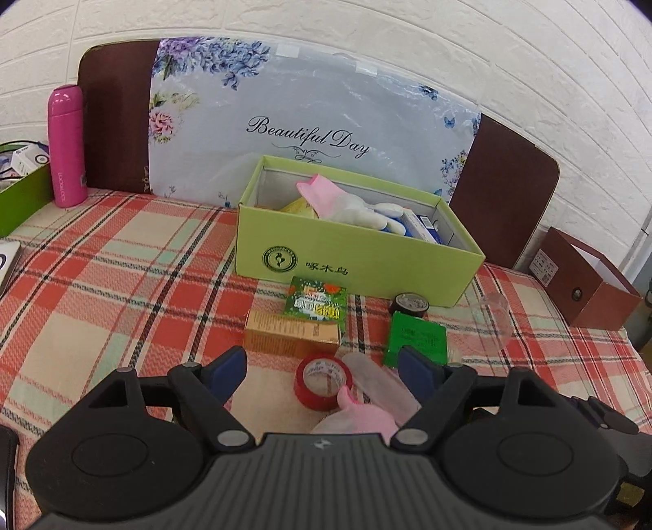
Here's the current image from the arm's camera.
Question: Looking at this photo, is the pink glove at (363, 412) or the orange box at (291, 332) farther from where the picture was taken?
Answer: The orange box

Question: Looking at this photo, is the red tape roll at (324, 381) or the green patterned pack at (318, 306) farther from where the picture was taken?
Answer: The green patterned pack

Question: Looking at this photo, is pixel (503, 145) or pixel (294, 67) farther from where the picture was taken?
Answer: Pixel (503, 145)

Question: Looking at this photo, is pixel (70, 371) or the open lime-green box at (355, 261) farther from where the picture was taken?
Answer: The open lime-green box at (355, 261)

